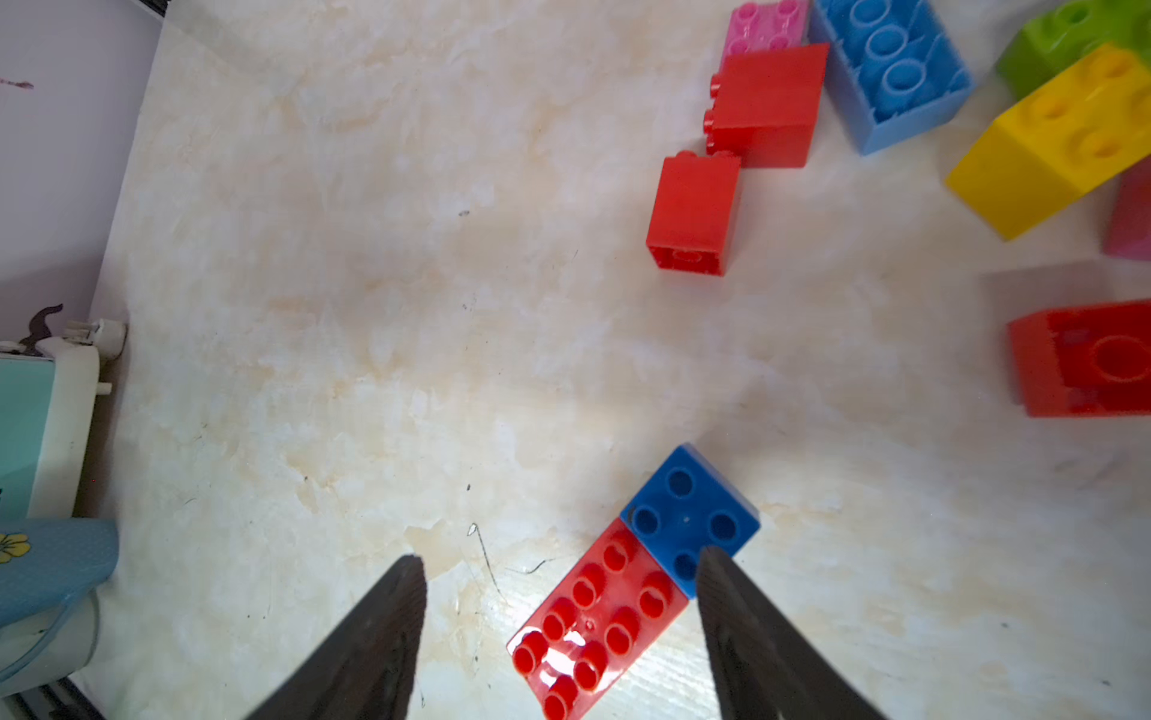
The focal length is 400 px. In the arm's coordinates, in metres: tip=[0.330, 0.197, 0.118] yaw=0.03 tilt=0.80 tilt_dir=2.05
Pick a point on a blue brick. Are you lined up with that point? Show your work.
Blue brick: pixel (685, 513)
Where the gripper would land if lowered straight down: (621, 537)
Offset right in the picture ≈ 0.022 m
Offset up in the picture ≈ 0.008 m
Picture right, in the arm's axes = (cos(yaw), sin(yaw)) = (cos(0.03), sin(0.03)) = (1.000, 0.030)
Picture up, in the arm's axes = (-sin(yaw), cos(yaw)) = (-0.030, 1.000)
Move = offset right · picture right + offset up · picture up = 0.022 · (1.000, 0.030) + 0.008 · (-0.030, 1.000) = (0.022, 0.009) m
New position = tip + move = (0.330, 0.197) + (0.022, 0.009) = (0.352, 0.206) m
Length of the move = √(0.022² + 0.009²) = 0.024 m
Lined up (within 0.02 m)? 0.024 ≥ 0.02, so no
